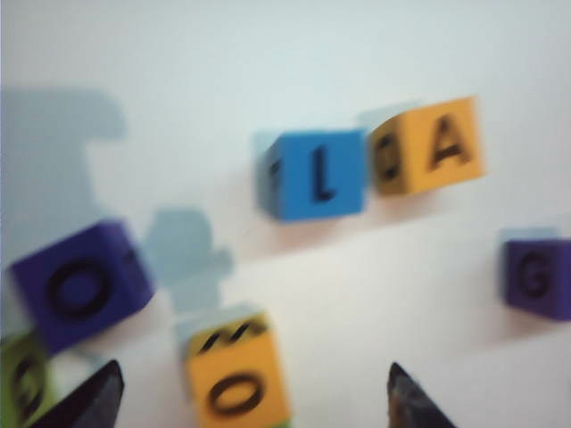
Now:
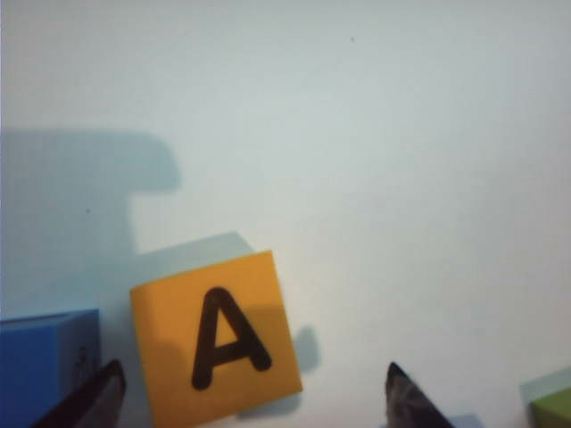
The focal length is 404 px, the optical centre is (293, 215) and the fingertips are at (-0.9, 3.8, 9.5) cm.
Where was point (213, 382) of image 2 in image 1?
[435, 170]
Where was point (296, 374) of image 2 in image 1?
[479, 168]
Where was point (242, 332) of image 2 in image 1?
[455, 140]
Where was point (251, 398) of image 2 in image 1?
[452, 180]
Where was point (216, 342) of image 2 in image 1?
[439, 147]
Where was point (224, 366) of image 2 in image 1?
[442, 160]
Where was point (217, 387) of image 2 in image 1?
[436, 173]
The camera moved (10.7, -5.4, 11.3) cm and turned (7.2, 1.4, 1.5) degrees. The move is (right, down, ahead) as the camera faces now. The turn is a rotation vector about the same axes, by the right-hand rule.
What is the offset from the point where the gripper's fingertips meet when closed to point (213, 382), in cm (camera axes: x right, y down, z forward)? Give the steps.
In image 1: (435, 170)
Lens distortion: small
Corrected for the turn = (435, 170) rotated by (-7.2, -1.4, -1.5) degrees = (423, 218)
Parallax in x = 423 - 213 = 210 px
Pixels from centre = 423 - 293 = 130 px
Depth = (focal length · move right - pixels from centre · move ahead) / parallax = (404 · 10.7 - 130 · 11.3) / 210 = (4322.8 - 1469) / 210 = 2853.8 / 210 = 13.6 cm
Right of the camera = (x - centre x) · depth / focal length = (213 - 293) · 13.6 / 404 = -2.7 cm
Down from the camera = (y - centre y) · depth / focal length = (382 - 215) · 13.6 / 404 = 5.6 cm
From the fingertips = (right, down, depth) - fingertips = (-2.7, 5.6, 13.6) - (-0.9, 3.8, 9.5) = (-1.8, 1.8, 4.1) cm
Is that point where the fingertips would close? no
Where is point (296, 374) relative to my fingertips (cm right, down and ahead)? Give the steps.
In image 1: (479, 168)
Lens distortion: small
Corrected for the turn = (479, 168) rotated by (-7.2, -1.4, -1.5) degrees = (465, 215)
Parallax in x = 465 - 296 = 169 px
Pixels from centre = 465 - 293 = 172 px
Depth = (focal length · move right - pixels from centre · move ahead) / parallax = (404 · 10.7 - 172 · 11.3) / 169 = (4322.8 - 1943.6) / 169 = 2379.2 / 169 = 14.1 cm
Right of the camera = (x - centre x) · depth / focal length = (296 - 293) · 14.1 / 404 = 0.1 cm
Down from the camera = (y - centre y) · depth / focal length = (374 - 215) · 14.1 / 404 = 5.5 cm
From the fingertips = (right, down, depth) - fingertips = (0.1, 5.5, 14.1) - (-0.9, 3.8, 9.5) = (1.0, 1.7, 4.6) cm
Is that point where the fingertips would close? no
